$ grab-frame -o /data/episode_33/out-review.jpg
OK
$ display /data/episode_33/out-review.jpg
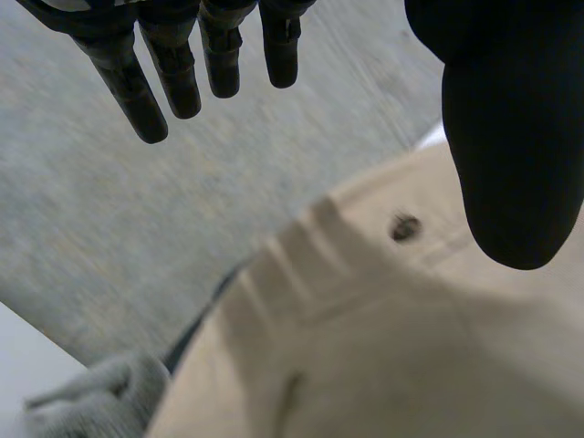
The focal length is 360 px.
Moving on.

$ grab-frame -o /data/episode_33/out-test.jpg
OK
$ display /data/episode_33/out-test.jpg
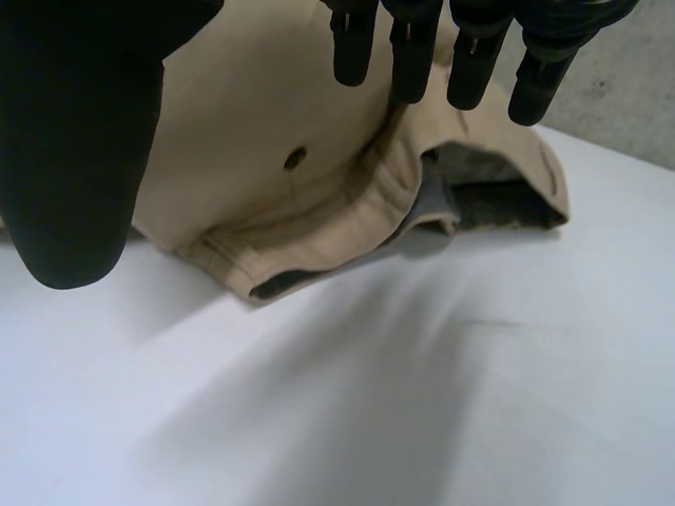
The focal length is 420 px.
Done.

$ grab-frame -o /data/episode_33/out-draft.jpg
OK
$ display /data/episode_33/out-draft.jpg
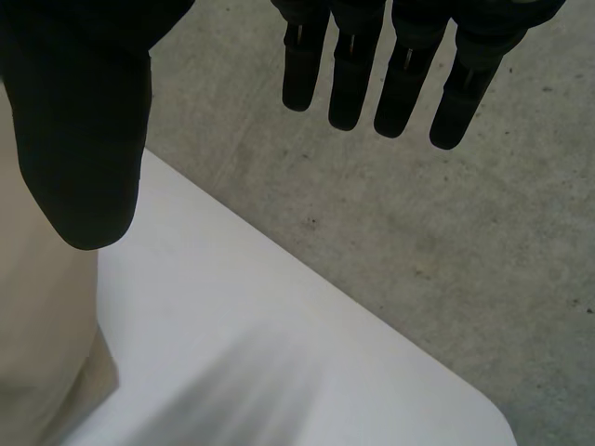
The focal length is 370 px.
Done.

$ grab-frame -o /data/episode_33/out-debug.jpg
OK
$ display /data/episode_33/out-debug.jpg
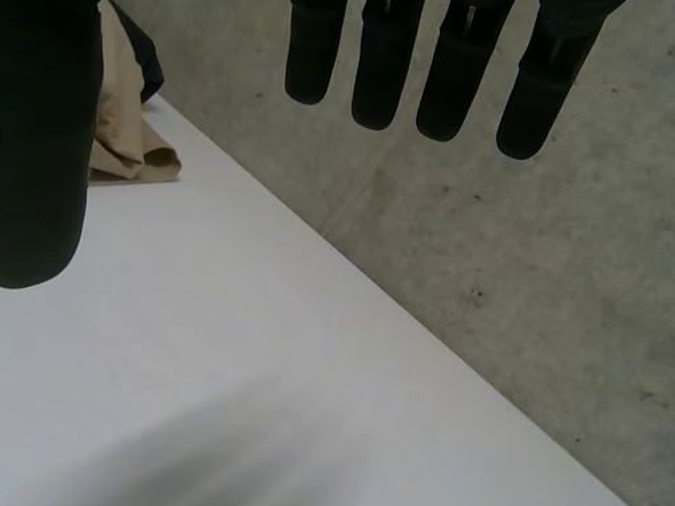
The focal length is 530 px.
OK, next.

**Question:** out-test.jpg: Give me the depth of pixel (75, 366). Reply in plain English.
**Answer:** Roughly 195 millimeters from the viewpoint.

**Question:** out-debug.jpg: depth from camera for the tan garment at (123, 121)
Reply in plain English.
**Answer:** Looks like 543 millimeters.

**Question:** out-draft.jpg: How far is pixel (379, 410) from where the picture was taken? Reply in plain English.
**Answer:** It's roughly 423 millimeters from the lens.

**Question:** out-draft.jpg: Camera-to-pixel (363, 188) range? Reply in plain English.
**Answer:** 639 millimeters, roughly.

